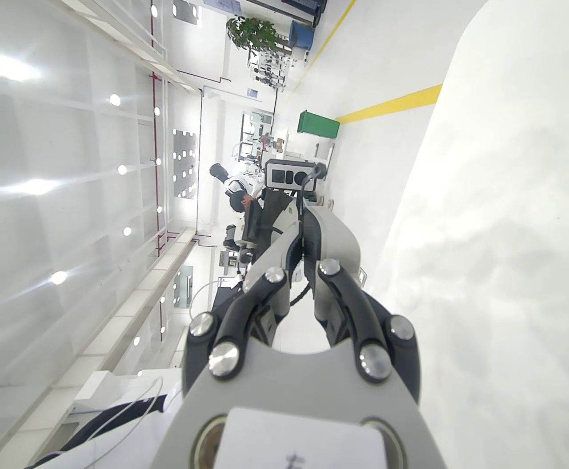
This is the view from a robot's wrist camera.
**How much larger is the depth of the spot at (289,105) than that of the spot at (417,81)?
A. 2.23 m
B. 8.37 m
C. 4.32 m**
C. 4.32 m

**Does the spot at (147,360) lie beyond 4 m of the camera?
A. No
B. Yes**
B. Yes

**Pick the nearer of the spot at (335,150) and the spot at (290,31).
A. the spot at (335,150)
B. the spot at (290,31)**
A. the spot at (335,150)

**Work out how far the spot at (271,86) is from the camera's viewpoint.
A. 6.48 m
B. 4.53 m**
A. 6.48 m

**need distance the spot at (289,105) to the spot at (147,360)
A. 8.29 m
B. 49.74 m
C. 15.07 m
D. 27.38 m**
A. 8.29 m

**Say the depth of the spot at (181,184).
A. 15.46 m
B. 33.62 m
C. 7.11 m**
C. 7.11 m

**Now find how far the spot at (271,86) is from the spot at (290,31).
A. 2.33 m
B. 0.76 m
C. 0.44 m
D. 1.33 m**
A. 2.33 m

